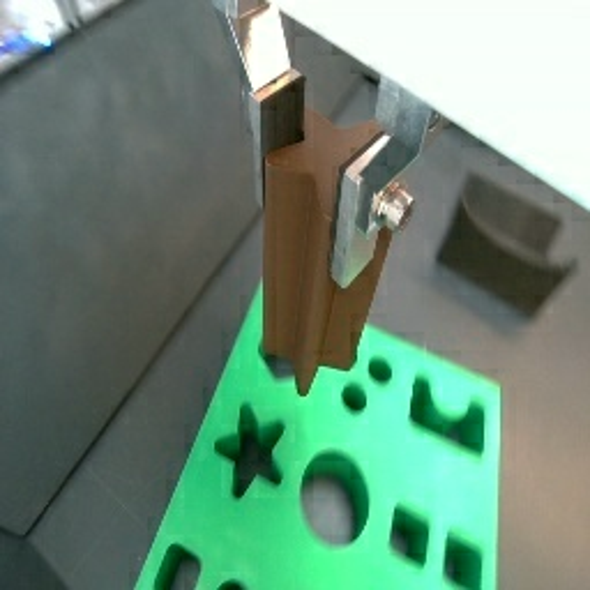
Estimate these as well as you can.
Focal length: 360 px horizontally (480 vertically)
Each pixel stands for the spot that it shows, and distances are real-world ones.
The straight-line distance between the spot at pixel (x=72, y=91) and the spot at pixel (x=517, y=240) is 51 centimeters.
Between the spot at pixel (x=519, y=374) and the spot at pixel (x=72, y=91), the one that comes first in depth is the spot at pixel (x=72, y=91).
Subtracting the depth of the spot at pixel (x=360, y=197) from that of the spot at pixel (x=466, y=478) gives 17 centimeters.
The spot at pixel (x=72, y=79) and the spot at pixel (x=517, y=240) differ in depth, and the closer of them is the spot at pixel (x=72, y=79).
The depth of the spot at pixel (x=33, y=150) is 29 centimeters.
